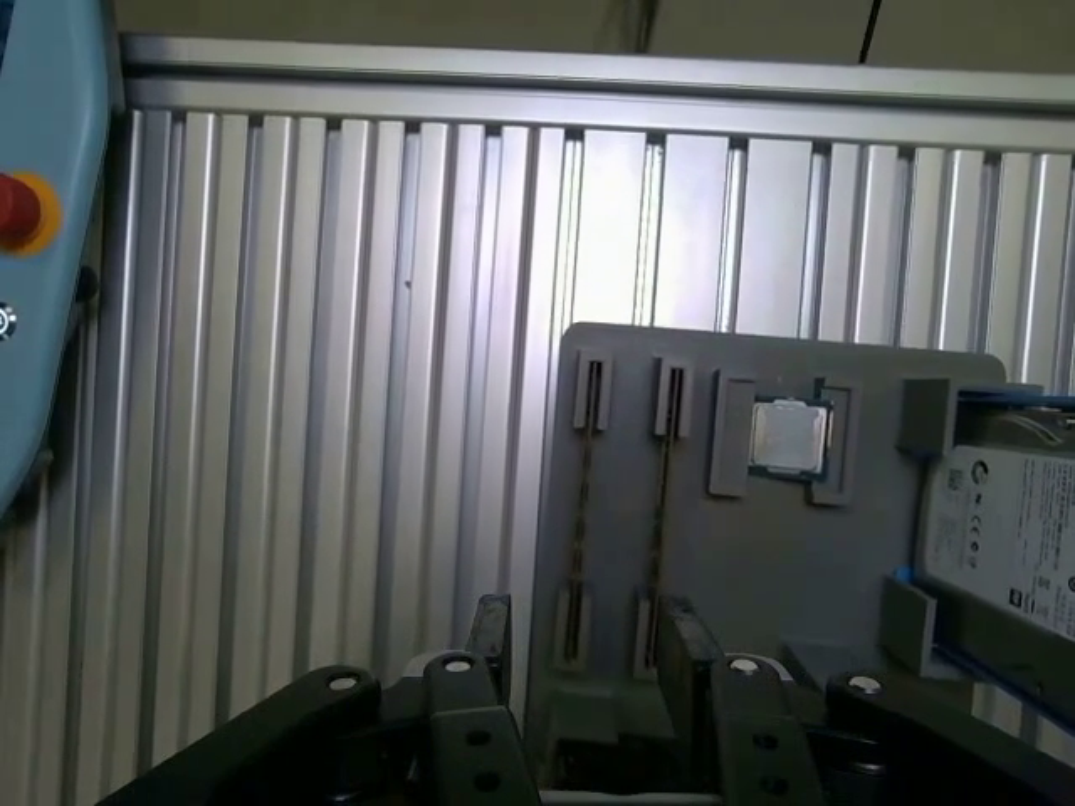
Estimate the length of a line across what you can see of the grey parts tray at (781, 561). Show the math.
Real size: about 17.4 cm
Edges: (541, 525), (911, 555)
Apparent size = sqrt((911 - 541)^2 + (555 - 525)^2) = 371 px
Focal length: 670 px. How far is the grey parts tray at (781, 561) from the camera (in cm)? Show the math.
Distance = focal length * real size / apparent size = 670 * 17.4 / 371 = 31.4 cm
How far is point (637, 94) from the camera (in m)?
0.319
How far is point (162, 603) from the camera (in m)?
0.336
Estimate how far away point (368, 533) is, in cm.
32.9
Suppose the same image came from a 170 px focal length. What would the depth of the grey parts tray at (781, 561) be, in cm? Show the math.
Distance = focal length * real size / apparent size = 170 * 17.4 / 371 = 8.0 cm
